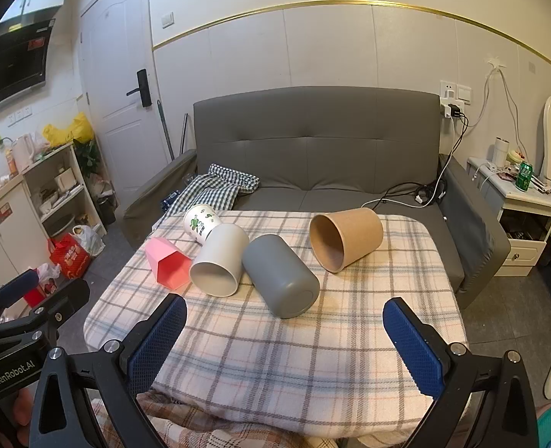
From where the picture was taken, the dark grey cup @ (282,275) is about 11 inches away.
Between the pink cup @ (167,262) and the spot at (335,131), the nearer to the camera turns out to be the pink cup @ (167,262).
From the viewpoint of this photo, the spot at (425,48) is 26 inches away.
